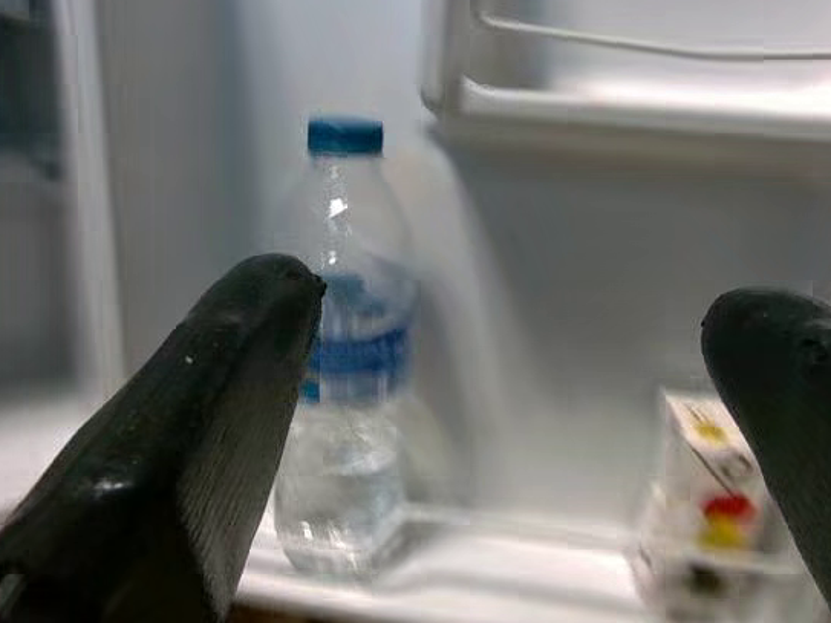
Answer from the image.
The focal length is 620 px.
Does the blue cap at (332,133) measure over 0.038 m across?
No.
For the bottle to reach the blue cap at (332,133), which vertical direction in the image does it need to move?
Up.
